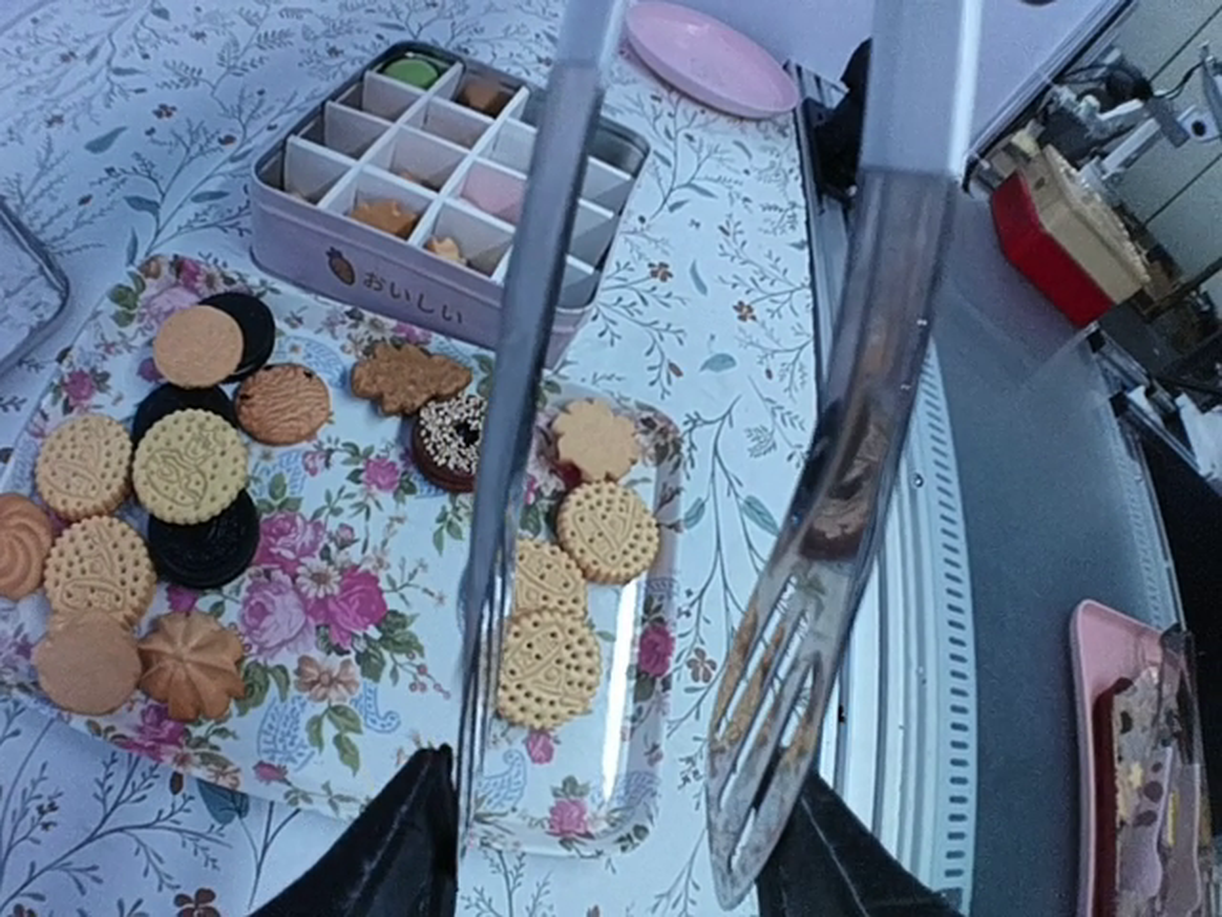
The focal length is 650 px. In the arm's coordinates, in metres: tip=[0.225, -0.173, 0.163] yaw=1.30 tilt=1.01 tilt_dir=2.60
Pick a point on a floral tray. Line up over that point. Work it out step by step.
Floral tray: at (340, 610)
Where the gripper would land: (444, 776)
Error right in the picture ≈ -0.047 m
Error up in the picture ≈ 0.061 m
Picture right, in the arm's axes = (cos(yaw), sin(yaw)) = (cos(1.30), sin(1.30)) = (0.267, 0.964)
Picture up, in the arm's axes = (-sin(yaw), cos(yaw)) = (-0.964, 0.267)
Move = error right · picture right + error up · picture up = -0.047 · (0.267, 0.964) + 0.061 · (-0.964, 0.267) = (-0.071, -0.029) m
New position = tip + move = (0.225, -0.173) + (-0.071, -0.029) = (0.154, -0.202) m
Length of the move = √((-0.071)² + (-0.029)²) = 0.077 m
Lined up to begin with (within 0.02 m)? 0.077 ≥ 0.02, so no
